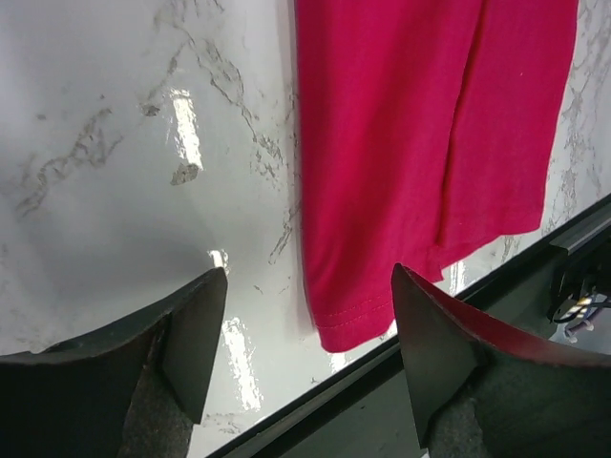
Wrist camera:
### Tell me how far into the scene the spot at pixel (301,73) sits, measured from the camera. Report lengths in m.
0.145 metres

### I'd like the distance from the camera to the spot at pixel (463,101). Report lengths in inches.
8.0 inches

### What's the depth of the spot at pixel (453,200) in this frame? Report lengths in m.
0.221 metres

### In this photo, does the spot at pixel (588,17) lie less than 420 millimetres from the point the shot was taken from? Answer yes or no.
Yes

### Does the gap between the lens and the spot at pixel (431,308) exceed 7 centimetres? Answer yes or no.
Yes

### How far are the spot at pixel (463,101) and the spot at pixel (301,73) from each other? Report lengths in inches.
4.1 inches

